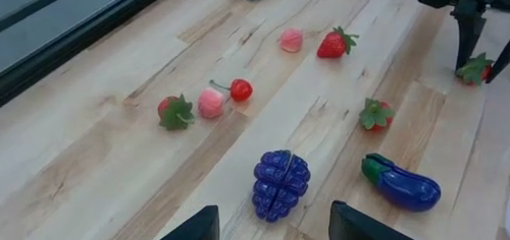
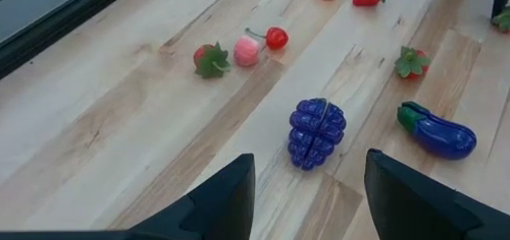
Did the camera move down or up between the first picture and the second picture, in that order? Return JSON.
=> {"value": "down"}
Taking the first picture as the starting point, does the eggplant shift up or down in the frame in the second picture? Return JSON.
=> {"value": "up"}
